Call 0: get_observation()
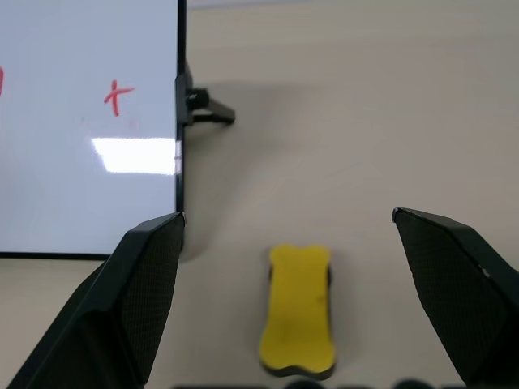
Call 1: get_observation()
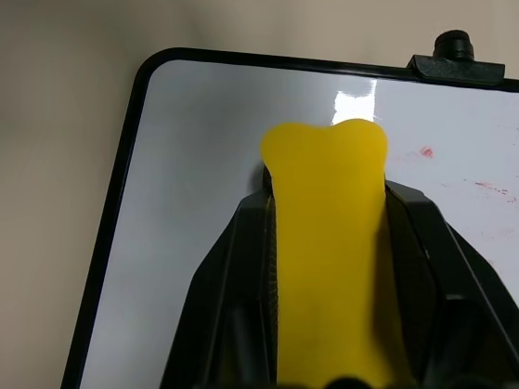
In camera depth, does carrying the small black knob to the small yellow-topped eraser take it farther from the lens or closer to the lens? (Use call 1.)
Closer

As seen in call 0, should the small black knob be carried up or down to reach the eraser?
Down

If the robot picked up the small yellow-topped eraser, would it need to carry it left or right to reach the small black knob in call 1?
Right

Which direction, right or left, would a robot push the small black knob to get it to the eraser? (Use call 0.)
Right

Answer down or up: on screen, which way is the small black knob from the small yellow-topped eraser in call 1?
Up

